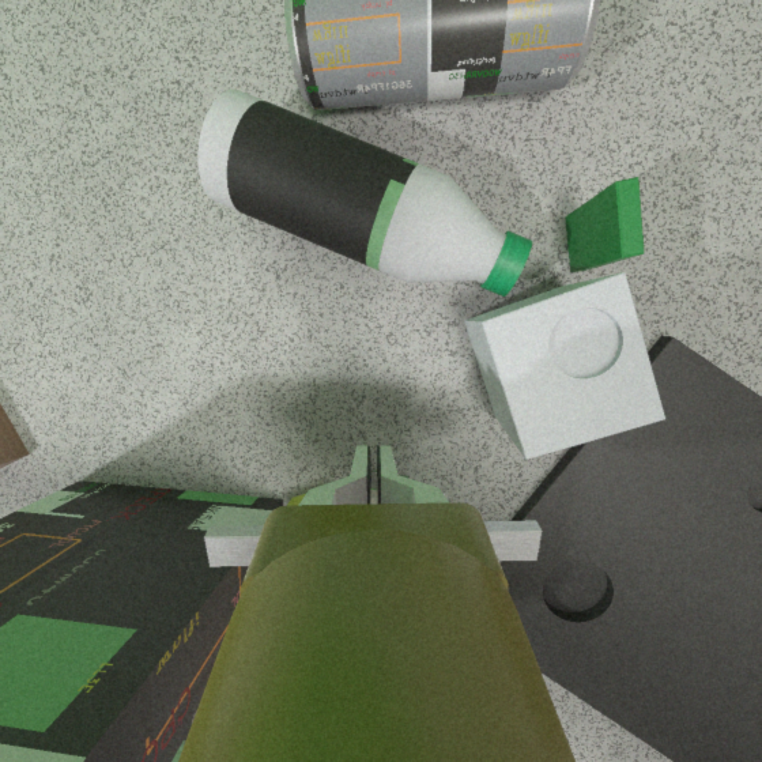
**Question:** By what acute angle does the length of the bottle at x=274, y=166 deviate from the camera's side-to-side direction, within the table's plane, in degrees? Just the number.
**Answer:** 23

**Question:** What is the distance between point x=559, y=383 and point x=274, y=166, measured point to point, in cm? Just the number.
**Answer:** 15.9

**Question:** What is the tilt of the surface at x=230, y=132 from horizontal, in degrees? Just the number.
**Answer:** 4

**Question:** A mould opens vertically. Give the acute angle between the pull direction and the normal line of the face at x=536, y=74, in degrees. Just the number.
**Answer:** 76

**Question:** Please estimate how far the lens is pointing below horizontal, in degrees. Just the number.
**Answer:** 79

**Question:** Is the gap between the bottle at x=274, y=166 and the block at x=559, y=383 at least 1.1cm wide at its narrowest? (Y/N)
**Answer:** N

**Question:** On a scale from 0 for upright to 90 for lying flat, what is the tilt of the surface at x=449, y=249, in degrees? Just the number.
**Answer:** 59

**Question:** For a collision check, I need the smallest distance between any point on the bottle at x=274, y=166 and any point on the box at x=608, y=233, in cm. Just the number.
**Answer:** 2.7

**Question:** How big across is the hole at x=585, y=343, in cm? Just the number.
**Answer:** 2.9

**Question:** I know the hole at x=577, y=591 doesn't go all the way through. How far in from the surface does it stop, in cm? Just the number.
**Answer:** 0.9

